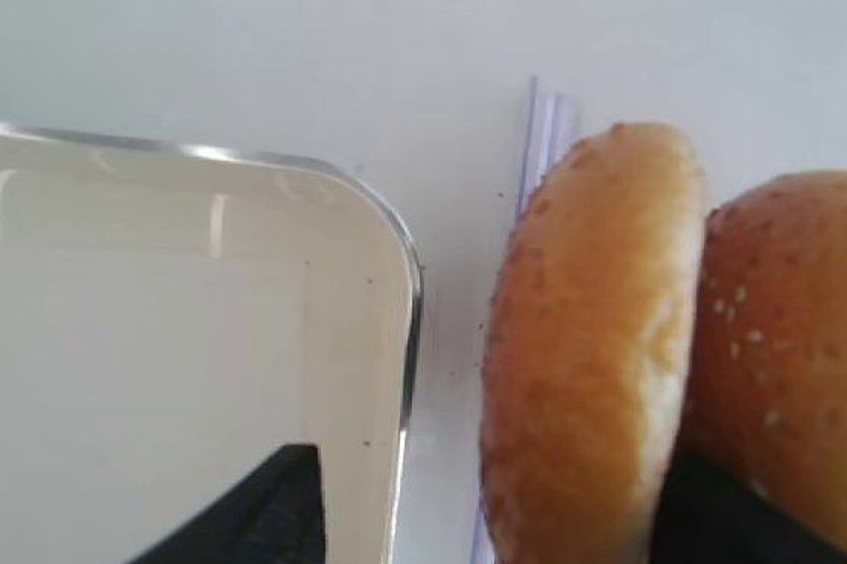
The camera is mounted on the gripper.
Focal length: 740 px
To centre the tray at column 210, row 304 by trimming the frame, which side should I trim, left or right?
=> right
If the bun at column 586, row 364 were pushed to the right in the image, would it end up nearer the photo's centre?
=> no
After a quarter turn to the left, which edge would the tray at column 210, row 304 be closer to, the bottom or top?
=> bottom
